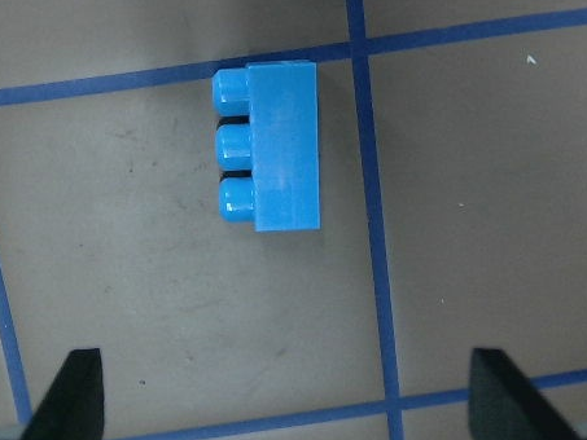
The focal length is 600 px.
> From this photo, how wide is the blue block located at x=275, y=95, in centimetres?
I'd put it at 5.8 centimetres.
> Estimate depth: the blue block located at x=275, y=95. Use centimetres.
33.0 centimetres or so.
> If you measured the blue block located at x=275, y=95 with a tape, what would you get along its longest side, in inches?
I'd put the blue block located at x=275, y=95 at 3.7 inches.
